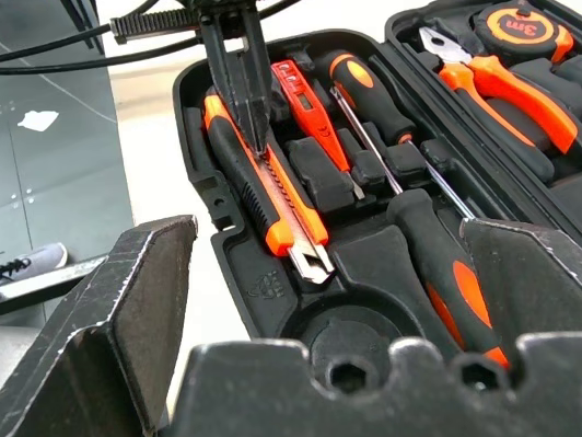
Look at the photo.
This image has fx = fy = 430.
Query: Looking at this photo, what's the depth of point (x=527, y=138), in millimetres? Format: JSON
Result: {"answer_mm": 241}
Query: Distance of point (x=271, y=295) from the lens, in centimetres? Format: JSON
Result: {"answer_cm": 18.9}
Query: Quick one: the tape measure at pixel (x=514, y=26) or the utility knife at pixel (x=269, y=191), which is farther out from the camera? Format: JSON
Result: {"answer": "tape measure"}
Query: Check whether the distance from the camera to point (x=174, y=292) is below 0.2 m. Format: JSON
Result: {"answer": true}
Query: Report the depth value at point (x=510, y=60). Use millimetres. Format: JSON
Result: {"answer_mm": 291}
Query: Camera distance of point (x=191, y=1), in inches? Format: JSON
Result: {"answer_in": 8.3}
